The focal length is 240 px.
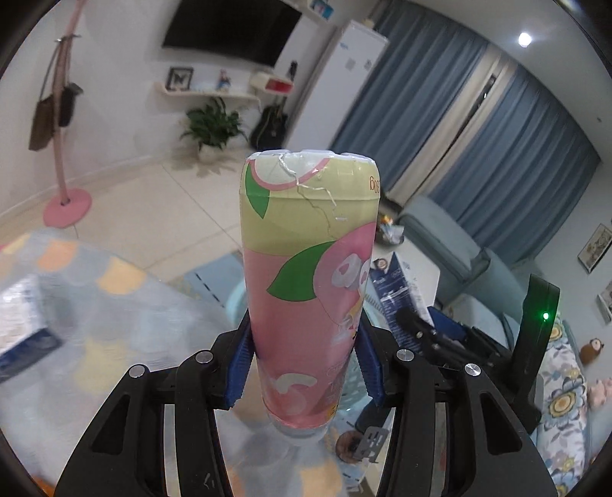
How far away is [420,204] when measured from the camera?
1813 millimetres

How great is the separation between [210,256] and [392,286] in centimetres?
109.5

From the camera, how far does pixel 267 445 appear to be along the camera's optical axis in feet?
0.46

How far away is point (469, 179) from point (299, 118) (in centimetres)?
192.2

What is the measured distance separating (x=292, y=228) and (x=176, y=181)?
1.68 metres

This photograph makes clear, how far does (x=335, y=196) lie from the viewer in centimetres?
7.0

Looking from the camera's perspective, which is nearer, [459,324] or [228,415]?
[228,415]

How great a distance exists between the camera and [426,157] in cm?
215.0

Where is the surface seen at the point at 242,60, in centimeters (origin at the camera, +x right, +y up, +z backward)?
(-50.3, 152.5, -134.0)

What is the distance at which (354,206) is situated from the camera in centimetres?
7.2

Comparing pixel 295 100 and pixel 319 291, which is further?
pixel 295 100

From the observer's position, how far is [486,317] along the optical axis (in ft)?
3.59

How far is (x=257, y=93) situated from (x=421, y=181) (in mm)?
1914

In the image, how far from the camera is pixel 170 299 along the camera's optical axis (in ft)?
0.61

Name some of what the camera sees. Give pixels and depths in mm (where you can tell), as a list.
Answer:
- round table (115,306): 154 mm
- blue-and-white carton (23,325)

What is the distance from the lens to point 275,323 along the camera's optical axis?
8.7cm

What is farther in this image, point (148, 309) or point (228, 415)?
point (148, 309)

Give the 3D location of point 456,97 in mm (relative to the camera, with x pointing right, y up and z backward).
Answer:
(1579, 1641, -1681)
